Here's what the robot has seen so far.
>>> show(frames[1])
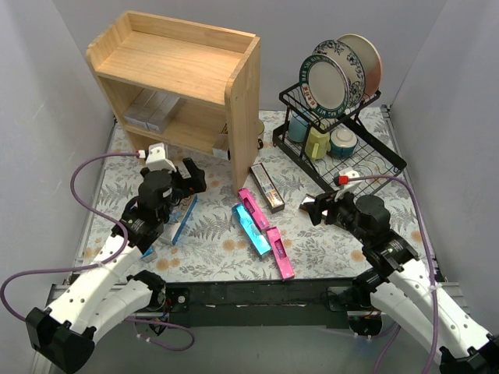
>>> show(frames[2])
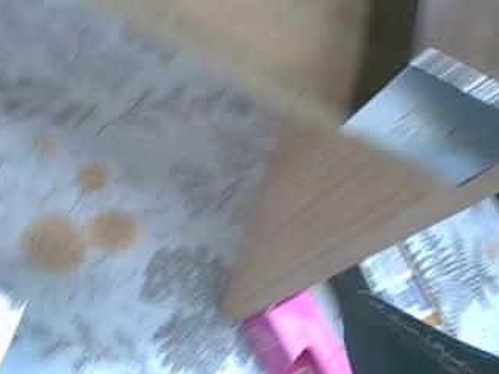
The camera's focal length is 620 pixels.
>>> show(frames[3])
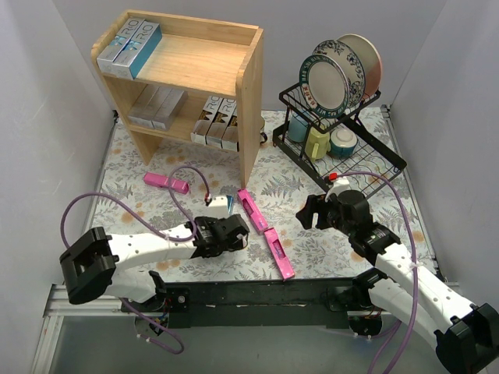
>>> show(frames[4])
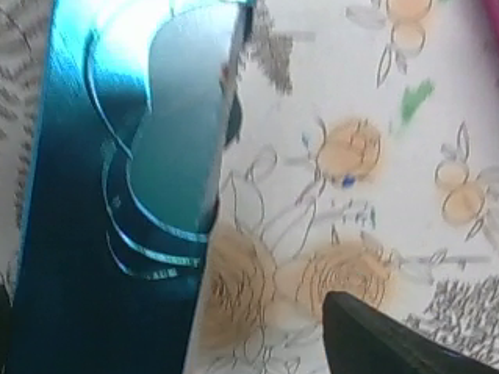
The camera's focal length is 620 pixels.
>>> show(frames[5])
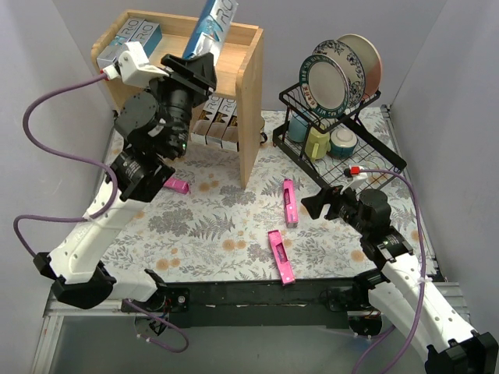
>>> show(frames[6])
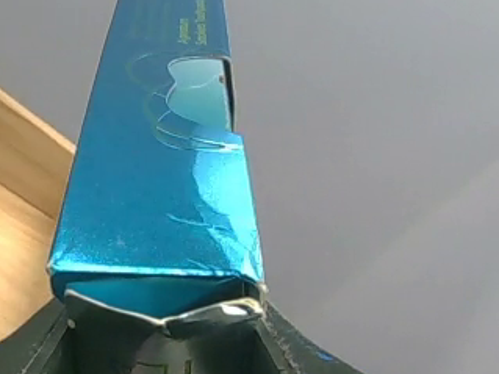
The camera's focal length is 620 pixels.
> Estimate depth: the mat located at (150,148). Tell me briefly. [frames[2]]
Somewhere near 43 centimeters.
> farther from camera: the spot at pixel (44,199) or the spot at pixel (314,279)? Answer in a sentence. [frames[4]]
The spot at pixel (314,279) is further.
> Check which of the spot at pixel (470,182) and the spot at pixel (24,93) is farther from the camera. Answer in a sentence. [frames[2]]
The spot at pixel (24,93) is deeper.
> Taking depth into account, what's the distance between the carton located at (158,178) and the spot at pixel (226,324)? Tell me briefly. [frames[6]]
About 4 centimeters apart.
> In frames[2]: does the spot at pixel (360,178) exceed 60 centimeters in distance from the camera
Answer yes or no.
No
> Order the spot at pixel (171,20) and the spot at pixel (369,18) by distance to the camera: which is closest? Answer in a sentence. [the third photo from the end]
It's the spot at pixel (171,20).
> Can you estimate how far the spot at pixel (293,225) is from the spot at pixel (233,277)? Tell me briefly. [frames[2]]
Roughly 7 centimeters.
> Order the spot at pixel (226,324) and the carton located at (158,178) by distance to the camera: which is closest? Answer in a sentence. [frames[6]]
The spot at pixel (226,324) is in front.
